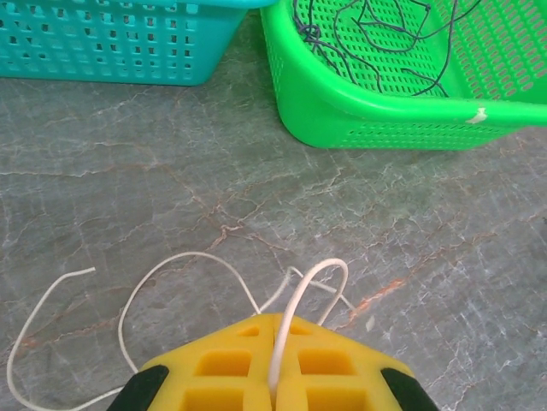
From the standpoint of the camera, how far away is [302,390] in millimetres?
57

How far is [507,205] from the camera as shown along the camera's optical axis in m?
0.305

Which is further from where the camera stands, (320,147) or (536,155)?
(536,155)

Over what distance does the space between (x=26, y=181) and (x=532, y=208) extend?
409 mm

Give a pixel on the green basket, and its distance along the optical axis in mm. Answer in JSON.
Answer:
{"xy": [360, 111], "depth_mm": 171}

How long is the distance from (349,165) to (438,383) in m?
0.167

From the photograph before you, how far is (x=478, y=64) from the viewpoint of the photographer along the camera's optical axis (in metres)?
0.322

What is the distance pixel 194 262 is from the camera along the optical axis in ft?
0.695

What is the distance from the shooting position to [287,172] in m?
0.255

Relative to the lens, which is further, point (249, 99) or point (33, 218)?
point (249, 99)

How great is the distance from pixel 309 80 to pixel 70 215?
161mm

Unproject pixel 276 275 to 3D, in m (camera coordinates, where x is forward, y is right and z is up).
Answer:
(0.223, 0.005, -0.046)

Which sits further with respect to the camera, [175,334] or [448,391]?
[448,391]

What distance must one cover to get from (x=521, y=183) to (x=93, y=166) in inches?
14.65

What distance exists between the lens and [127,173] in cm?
22.2

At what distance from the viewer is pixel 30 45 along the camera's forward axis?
0.187 meters

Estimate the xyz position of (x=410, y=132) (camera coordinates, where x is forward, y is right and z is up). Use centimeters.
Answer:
(23.8, 10.0, 5.2)

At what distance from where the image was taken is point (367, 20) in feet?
1.116

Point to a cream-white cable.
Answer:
[301, 291]
